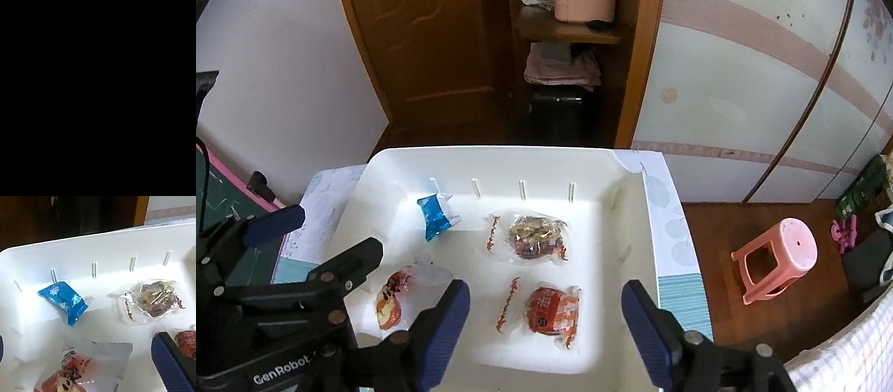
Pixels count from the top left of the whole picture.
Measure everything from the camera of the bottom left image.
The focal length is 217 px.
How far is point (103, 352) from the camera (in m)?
0.220
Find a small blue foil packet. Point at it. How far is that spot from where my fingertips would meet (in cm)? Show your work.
Where the fingertips would meet: at (74, 333), depth ≈ 13.1 cm
Small blue foil packet: at (64, 301), depth ≈ 27.9 cm
Ahead = object depth - fingertip depth = 27.9 - 13.1 = 14.8 cm
Right of the fingertips ≈ -1.3 cm
Down from the fingertips ≈ -0.3 cm
Total distance = √(ahead² + right² + down²) = √(14.8² + (-1.3)² + (-0.3)²) = 14.9 cm
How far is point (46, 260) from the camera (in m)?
0.284
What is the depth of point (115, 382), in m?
0.210
